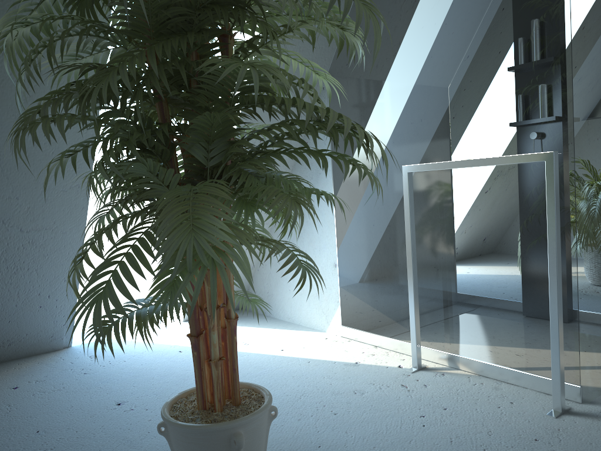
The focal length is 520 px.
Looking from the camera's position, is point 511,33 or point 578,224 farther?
point 578,224

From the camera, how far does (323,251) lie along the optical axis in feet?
9.22

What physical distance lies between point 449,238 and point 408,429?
2.67 feet

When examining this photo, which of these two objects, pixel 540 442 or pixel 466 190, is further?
pixel 466 190

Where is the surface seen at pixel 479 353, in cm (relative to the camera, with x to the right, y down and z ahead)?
(72, 51, 209)

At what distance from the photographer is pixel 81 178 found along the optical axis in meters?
2.27

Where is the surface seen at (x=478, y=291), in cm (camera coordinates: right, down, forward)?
(71, 26, 207)

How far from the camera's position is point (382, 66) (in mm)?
2353

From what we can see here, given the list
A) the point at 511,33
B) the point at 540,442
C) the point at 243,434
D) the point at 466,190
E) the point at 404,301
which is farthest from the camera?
the point at 404,301

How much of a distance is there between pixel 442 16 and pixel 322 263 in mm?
1355

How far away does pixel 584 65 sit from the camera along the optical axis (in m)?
2.62

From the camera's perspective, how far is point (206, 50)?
1.26 meters

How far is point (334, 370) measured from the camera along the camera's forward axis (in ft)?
7.39

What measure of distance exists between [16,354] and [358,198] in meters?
1.95

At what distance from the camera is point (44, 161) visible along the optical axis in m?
2.13

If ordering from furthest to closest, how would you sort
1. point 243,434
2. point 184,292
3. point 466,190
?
point 466,190 → point 243,434 → point 184,292

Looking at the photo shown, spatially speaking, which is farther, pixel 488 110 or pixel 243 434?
pixel 488 110

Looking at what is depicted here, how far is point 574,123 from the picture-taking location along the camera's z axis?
2.68m

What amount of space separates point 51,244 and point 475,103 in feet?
6.39

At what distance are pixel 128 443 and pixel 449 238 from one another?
4.67ft

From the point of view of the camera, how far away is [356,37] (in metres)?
1.48

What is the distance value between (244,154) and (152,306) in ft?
1.42

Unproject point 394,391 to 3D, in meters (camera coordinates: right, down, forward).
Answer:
(0.36, 0.63, 1.98)
